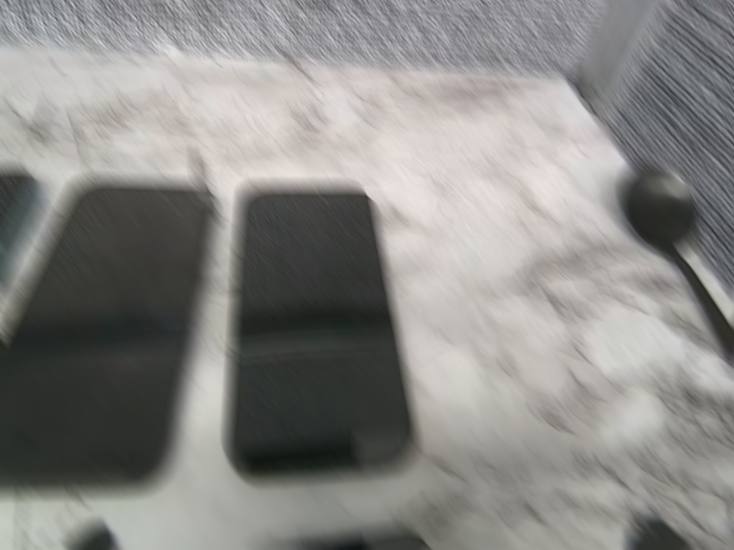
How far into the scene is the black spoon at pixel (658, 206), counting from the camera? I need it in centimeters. 28.1 cm, roughly.
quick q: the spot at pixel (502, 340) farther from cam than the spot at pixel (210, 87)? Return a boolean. False
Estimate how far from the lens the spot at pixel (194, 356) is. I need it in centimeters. It's about 20.1 cm away.
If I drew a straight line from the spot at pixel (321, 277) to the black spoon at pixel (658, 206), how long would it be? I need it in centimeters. Just about 20.0 cm.
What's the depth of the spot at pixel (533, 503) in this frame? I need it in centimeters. Looks like 18.0 cm.
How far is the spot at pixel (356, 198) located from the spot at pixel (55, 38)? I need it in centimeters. Looks like 30.8 cm.
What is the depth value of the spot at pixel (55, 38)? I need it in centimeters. Roughly 38.6 cm.
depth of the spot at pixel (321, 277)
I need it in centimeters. 22.8 cm or so.
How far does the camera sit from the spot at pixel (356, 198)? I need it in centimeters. 26.5 cm, roughly.
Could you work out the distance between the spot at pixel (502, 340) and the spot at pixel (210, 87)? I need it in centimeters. Looks like 25.6 cm.
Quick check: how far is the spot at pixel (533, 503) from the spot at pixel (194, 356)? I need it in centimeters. About 14.5 cm, straight-line.
